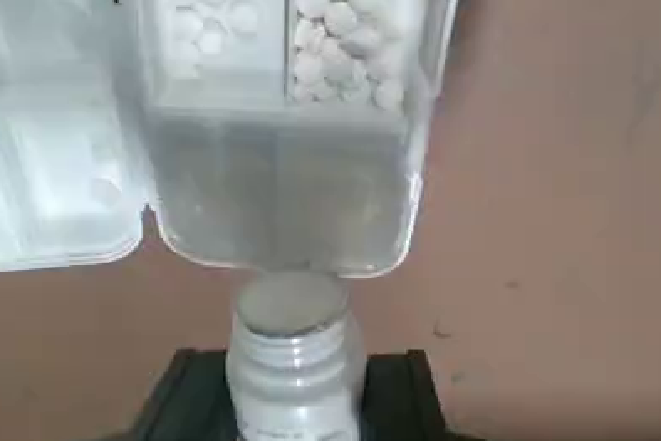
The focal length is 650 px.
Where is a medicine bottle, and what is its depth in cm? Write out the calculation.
Pixel: (291, 398)
Opposite edges: (230, 396), (361, 396)
Size in the image = 361 - 230 = 131 px
True size: about 2.6 cm
Distance = focal length * true size / size in the image = 650 * 2.6 / 131 = 12.9 cm
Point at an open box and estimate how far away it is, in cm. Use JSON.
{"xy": [279, 195], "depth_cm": 18.4}
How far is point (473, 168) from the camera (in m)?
0.207
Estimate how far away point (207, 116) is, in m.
0.169
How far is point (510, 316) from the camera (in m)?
0.257
